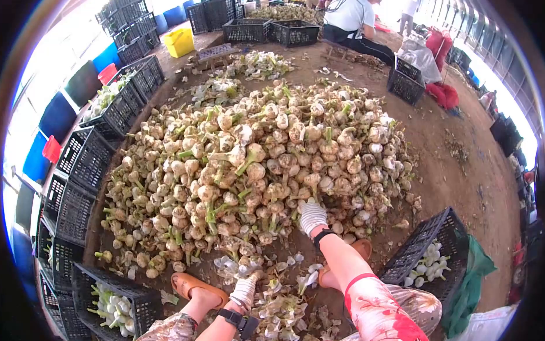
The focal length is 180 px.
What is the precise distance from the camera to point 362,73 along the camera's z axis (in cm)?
131.6

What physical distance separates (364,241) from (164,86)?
5.122 ft

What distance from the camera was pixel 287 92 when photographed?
72.5 centimetres

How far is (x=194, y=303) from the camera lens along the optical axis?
43.6 centimetres

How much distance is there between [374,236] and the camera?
659 millimetres

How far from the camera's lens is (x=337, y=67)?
1.345 meters

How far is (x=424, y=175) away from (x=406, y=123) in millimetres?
466

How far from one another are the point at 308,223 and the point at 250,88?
0.984 m

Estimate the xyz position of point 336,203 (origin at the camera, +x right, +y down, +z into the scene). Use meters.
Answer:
(0.250, 0.130, 0.662)

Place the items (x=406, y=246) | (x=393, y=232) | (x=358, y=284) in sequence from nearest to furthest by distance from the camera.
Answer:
(x=358, y=284), (x=406, y=246), (x=393, y=232)

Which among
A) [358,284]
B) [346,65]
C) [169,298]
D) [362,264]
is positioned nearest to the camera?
[358,284]

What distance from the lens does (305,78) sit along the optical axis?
1.226m

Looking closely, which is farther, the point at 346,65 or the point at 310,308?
the point at 346,65

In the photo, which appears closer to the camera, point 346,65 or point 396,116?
point 396,116

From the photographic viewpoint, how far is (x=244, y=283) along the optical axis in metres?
0.377

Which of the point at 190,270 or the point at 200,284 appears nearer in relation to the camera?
the point at 200,284

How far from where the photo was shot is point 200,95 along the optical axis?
1.046m

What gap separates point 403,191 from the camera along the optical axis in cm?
78.1

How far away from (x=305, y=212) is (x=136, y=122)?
1095 mm

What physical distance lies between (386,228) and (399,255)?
0.494 feet

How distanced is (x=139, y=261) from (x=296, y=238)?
2.205 ft

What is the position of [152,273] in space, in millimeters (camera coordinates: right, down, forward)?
(-500, 415, 523)

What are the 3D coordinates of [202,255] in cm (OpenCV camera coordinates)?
(-28.2, 33.8, 62.0)
